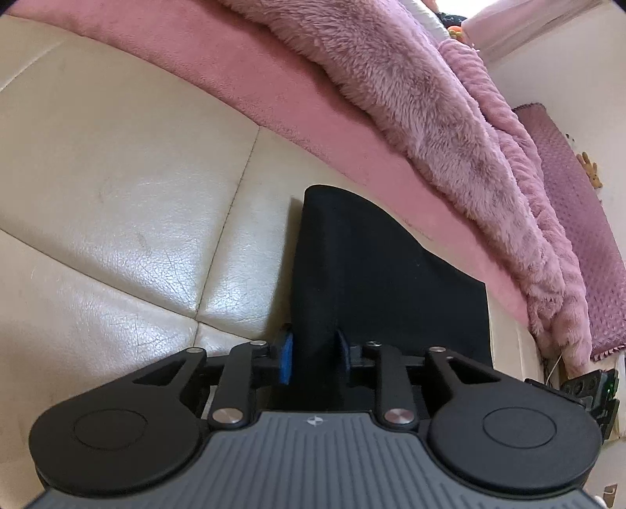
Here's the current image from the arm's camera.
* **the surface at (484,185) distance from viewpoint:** 0.341m
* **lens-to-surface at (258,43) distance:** 0.200m
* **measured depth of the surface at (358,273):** 0.185m
